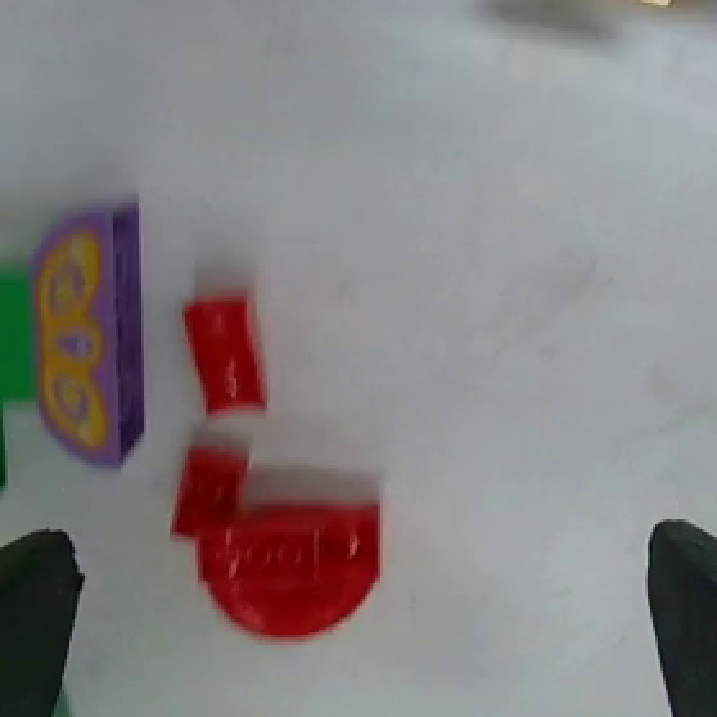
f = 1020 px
**Hmm, which would you say is smaller in real life, the red lego seen at (222,330) or the purple lego seen at (86,268)? Return JSON.**
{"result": "red lego"}

**Left or right: which way does the red lego seen at (222,330) travel to reach the purple lego seen at (86,268) in this shot? Return JSON.**
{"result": "left"}

